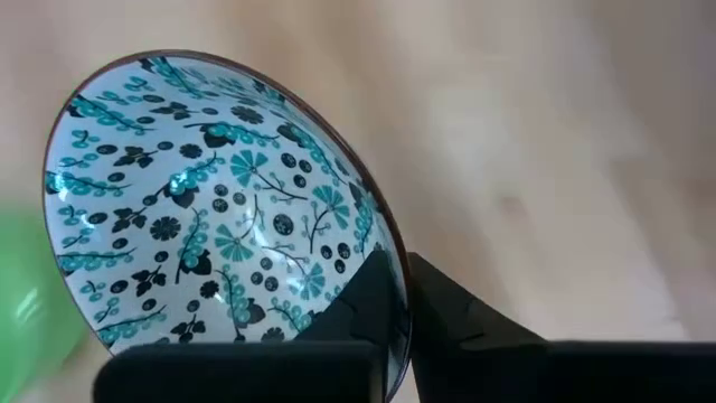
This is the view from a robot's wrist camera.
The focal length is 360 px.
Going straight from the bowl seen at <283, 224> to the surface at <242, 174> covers 24 mm.
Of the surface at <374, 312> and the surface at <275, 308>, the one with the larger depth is the surface at <275, 308>.
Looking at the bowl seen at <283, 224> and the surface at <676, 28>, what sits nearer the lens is the bowl seen at <283, 224>.
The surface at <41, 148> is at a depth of 211 mm.
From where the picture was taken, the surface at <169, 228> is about 137 mm away.
